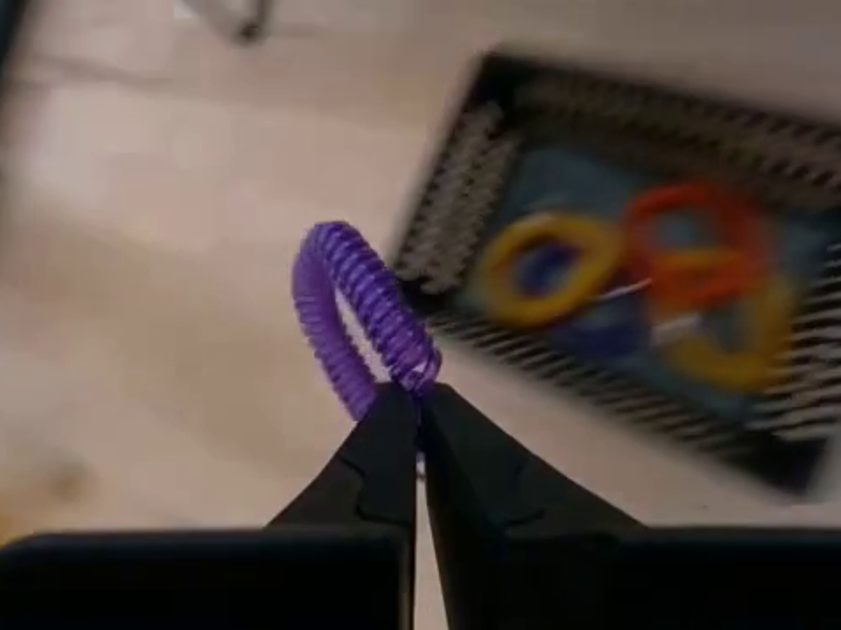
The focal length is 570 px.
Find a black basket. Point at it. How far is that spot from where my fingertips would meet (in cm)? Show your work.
Where the fingertips would meet: pixel (423, 409), depth ≈ 10.9 cm
Black basket: pixel (817, 167), depth ≈ 19.5 cm
Ahead = object depth - fingertip depth = 19.5 - 10.9 = 8.6 cm
Right of the fingertips ≈ 14.4 cm
Down from the fingertips ≈ -6.8 cm
Straight-line distance = √(ahead² + right² + down²) = √(8.6² + 14.4² + (-6.8)²) = 18.1 cm
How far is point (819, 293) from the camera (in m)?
0.205
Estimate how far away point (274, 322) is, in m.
0.308
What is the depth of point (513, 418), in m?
0.252
